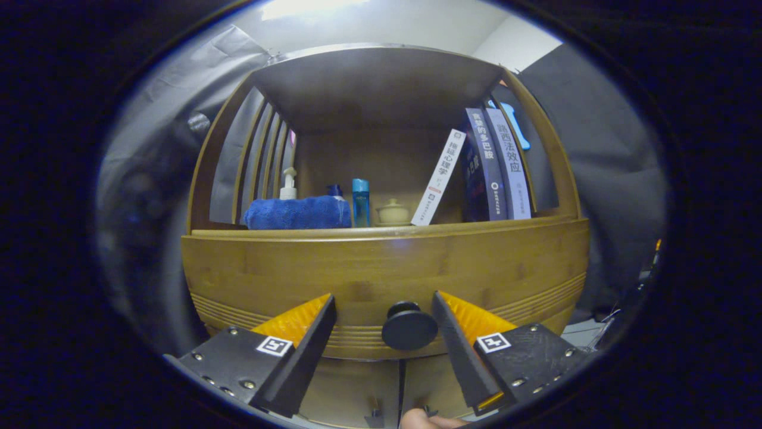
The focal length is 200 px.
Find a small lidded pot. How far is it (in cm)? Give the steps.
Position in the image: (393, 213)
Edge pixels: (378, 212), (409, 212)
Span in pixels = 409 - 378 = 31 px
Physical span ≈ 6.9 cm
Distance from the camera = focal length * physical span / span in pixels = 200 * 6.9 / 31 = 44.5 cm
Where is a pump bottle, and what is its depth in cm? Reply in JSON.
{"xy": [289, 185], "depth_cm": 44.2}
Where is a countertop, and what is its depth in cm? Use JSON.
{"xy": [506, 225], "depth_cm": 16.1}
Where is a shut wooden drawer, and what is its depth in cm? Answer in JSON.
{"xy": [381, 268], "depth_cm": 14.9}
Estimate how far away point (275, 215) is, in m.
0.251
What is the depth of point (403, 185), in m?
0.545
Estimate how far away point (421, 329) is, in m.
0.115
